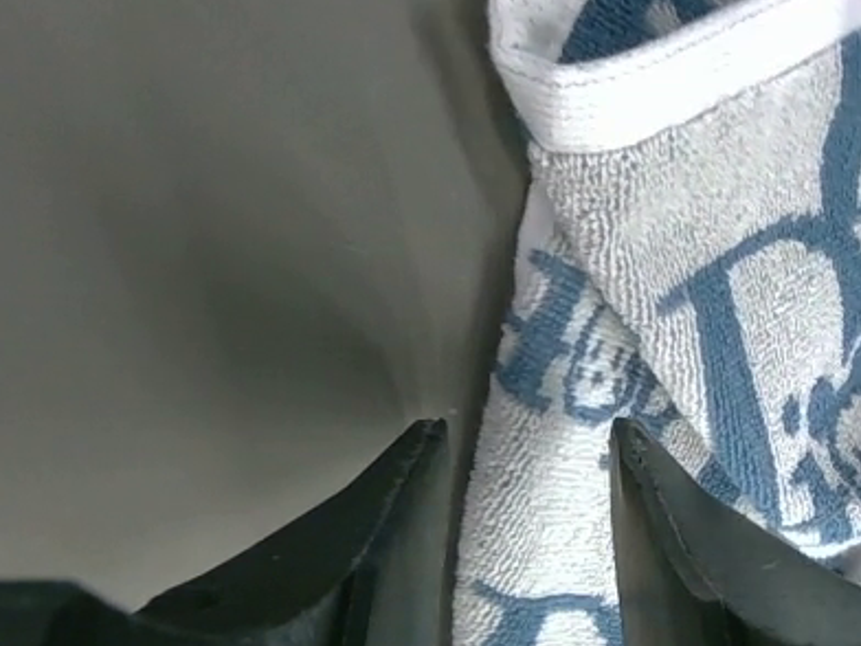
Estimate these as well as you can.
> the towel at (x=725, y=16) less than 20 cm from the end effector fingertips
Yes
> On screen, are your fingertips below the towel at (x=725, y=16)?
Yes
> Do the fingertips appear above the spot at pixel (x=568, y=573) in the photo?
Yes
